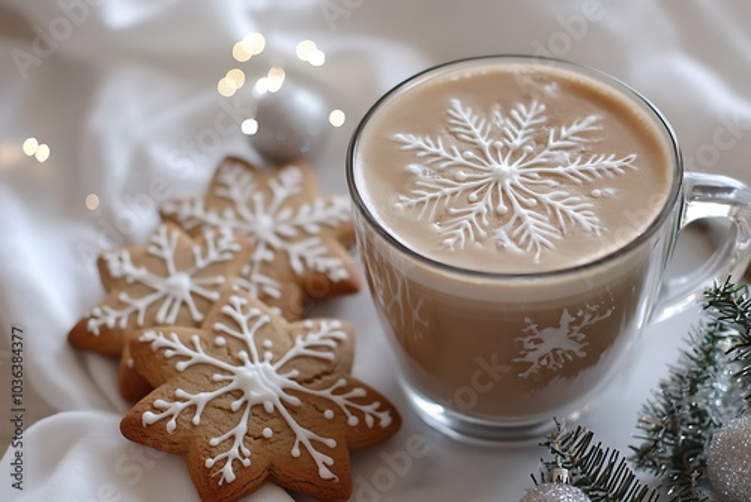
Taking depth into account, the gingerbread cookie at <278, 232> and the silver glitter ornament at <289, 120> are 4.4 cm apart.
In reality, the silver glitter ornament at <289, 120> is 3.0 cm wide.
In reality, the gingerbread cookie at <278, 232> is 5.8 cm wide.
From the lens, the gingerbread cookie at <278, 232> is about 48.8 cm away.
